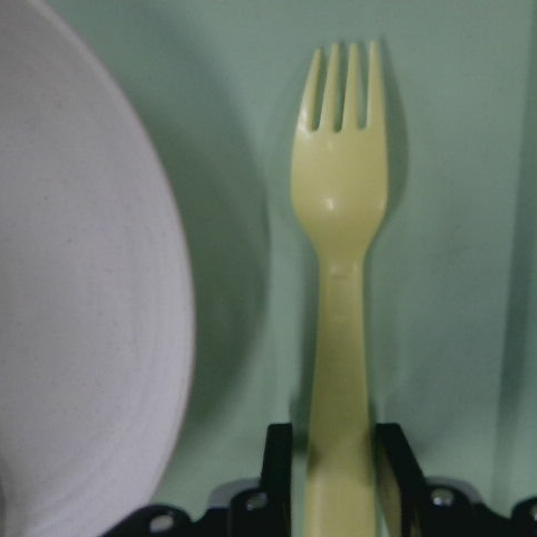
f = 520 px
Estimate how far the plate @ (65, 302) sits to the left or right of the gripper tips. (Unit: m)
For the fingers to line up with the plate @ (65, 302), the hand should shift 0.082 m to the left.
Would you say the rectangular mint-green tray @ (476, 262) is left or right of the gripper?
For alignment with the rectangular mint-green tray @ (476, 262), the direction of travel is right.
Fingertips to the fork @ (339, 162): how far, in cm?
The straight-line distance between the gripper tips and the fork @ (339, 162) is 8.9 cm.
